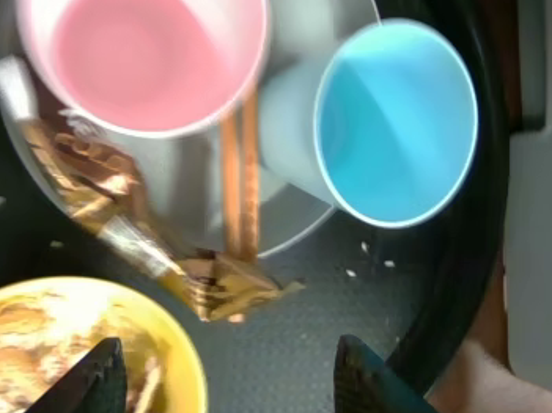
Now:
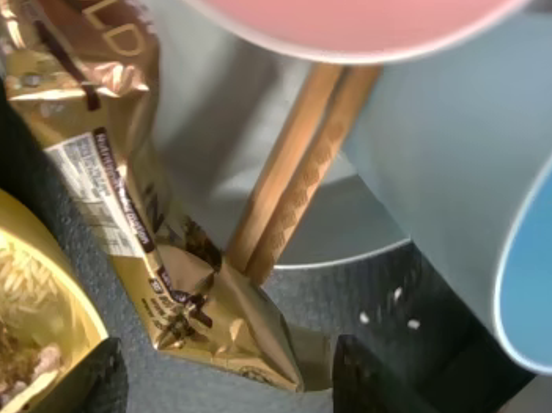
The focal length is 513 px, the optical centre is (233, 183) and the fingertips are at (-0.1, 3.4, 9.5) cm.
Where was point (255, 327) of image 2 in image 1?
[245, 276]
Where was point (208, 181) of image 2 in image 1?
[201, 224]
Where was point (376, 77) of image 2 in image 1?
[256, 117]
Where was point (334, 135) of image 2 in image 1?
[249, 162]
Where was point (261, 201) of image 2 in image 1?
[229, 217]
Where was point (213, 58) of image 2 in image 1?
[169, 155]
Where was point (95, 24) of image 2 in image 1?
[96, 162]
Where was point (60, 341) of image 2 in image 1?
[156, 363]
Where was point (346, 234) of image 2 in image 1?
[301, 220]
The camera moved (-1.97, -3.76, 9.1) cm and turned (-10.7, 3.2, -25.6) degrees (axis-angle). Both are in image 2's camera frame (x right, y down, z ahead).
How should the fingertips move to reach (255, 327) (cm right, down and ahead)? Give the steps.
Match in image 1: (245, 276)
Lens distortion: small
Without the rotation = (245, 276) rotated by (10.7, -3.2, 25.6) degrees = (197, 172)
Parallax in y = 172 - 327 = -155 px
Pixels from centre = 172 - 183 = -11 px
Depth = (focal length · move down - pixels from centre · move ahead) / parallax = (513 · (-3.76) - (-11) · 9.1) / (-155) = (-1928.88 - (-100.1)) / (-155) = -1828.78 / (-155) = 11.8 cm
Right of the camera = (x - centre x) · depth / focal length = (255 - 233) · 11.8 / 513 = 0.5 cm
Down from the camera = (y - centre y) · depth / focal length = (327 - 183) · 11.8 / 513 = 3.3 cm
From the fingertips = (right, down, depth) - fingertips = (0.5, 3.3, 11.8) - (-0.1, 3.4, 9.5) = (0.6, -0.1, 2.3) cm
Is that point where the fingertips would close? no
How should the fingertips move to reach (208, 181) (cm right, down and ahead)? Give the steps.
Match in image 1: (201, 224)
Lens distortion: small
Without the rotation = (201, 224) rotated by (10.7, -3.2, 25.6) degrees = (179, 107)
Parallax in y = 107 - 181 = -74 px
Pixels from centre = 107 - 183 = -76 px
Depth = (focal length · move down - pixels from centre · move ahead) / parallax = (513 · (-3.76) - (-76) · 9.1) / (-74) = (-1928.88 - (-691.6)) / (-74) = -1237.28 / (-74) = 16.7 cm
Right of the camera = (x - centre x) · depth / focal length = (208 - 233) · 16.7 / 513 = -0.8 cm
Down from the camera = (y - centre y) · depth / focal length = (181 - 183) · 16.7 / 513 = -0.1 cm
From the fingertips = (right, down, depth) - fingertips = (-0.8, -0.1, 16.7) - (-0.1, 3.4, 9.5) = (-0.7, -3.5, 7.2) cm
Is that point where the fingertips would close? no
